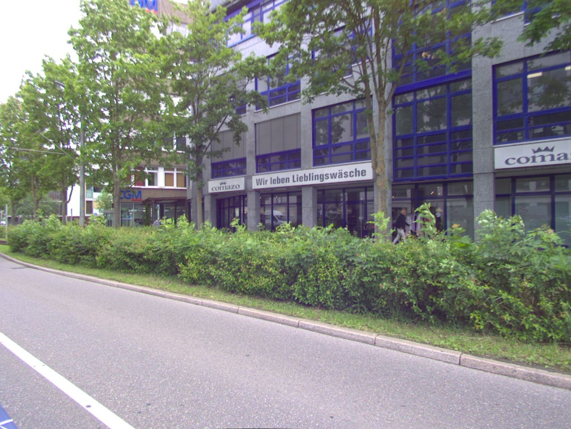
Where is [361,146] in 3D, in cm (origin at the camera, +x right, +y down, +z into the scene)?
(335, -296, 1619)

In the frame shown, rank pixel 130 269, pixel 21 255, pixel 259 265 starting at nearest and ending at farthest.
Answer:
pixel 259 265 → pixel 130 269 → pixel 21 255

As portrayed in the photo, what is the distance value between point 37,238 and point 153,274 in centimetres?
768

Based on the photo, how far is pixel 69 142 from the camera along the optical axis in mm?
24948

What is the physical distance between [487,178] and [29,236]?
18325 mm

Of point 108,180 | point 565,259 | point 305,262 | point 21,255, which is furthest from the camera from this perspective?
point 108,180

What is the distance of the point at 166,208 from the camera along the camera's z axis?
127ft

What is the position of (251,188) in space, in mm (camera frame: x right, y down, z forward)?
(-1959, -1440, 19917)

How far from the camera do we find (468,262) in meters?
4.84

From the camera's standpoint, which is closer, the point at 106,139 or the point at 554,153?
the point at 554,153

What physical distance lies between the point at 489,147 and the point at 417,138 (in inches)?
110

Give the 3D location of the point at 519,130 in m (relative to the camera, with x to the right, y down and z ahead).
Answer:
(7.93, -2.77, 12.75)

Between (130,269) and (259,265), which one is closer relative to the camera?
(259,265)

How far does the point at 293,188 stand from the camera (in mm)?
18217

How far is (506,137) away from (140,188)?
27.4m

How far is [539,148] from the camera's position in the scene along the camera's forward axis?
12.2 meters

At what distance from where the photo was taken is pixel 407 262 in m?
4.98

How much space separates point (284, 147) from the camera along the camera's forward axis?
18591mm

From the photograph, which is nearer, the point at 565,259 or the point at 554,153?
the point at 565,259

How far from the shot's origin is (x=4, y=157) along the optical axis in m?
33.3

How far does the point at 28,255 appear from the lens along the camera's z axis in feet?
47.4

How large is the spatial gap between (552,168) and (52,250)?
62.2 ft

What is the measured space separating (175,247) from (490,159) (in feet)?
36.9
